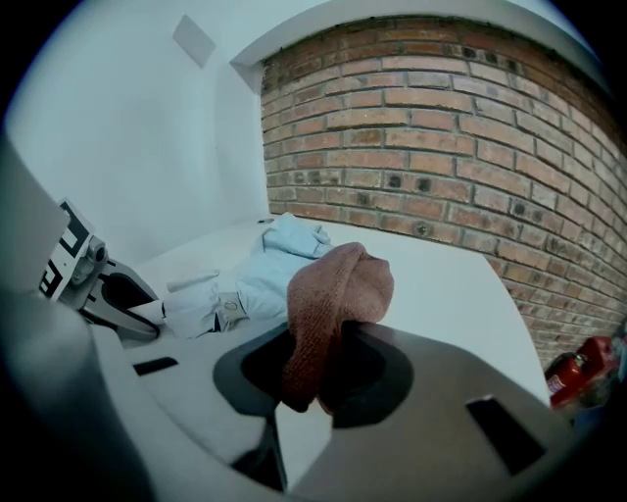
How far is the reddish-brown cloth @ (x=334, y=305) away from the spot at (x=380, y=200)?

0.409 m

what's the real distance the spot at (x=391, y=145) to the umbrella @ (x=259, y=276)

0.443 m

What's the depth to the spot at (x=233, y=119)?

0.430 m

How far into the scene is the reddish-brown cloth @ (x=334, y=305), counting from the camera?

0.082 m

